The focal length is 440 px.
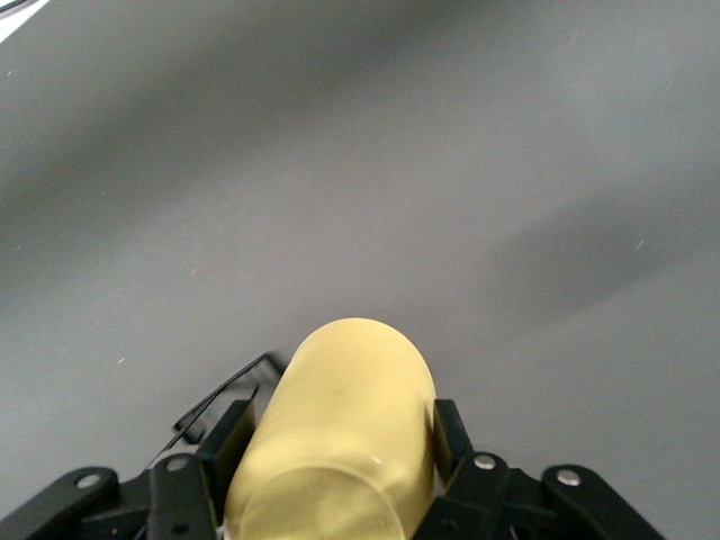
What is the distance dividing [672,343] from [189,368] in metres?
0.44

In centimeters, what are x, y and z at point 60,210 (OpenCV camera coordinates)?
(-28.8, -5.8, 41.0)

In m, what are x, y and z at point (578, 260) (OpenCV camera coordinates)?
(0.181, -0.009, 0.363)

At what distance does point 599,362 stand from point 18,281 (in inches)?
22.06

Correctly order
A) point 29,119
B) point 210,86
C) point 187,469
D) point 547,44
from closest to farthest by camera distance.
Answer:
point 187,469 → point 547,44 → point 210,86 → point 29,119

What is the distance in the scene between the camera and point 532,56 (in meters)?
0.33

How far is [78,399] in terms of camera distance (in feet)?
1.49

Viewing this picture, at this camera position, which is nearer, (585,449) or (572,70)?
(572,70)

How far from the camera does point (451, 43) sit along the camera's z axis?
33.9 centimetres

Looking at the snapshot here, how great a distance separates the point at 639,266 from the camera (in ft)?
1.18

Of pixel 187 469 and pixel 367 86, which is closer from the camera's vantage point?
pixel 187 469

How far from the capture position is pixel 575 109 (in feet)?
1.11

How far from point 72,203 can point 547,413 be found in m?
0.48

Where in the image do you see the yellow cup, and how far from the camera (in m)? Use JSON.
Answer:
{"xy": [343, 433], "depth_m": 0.125}

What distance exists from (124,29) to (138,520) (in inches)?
15.89

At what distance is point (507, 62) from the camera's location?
1.106ft

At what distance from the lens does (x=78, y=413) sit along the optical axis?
0.46 metres

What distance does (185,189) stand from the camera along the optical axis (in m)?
0.39
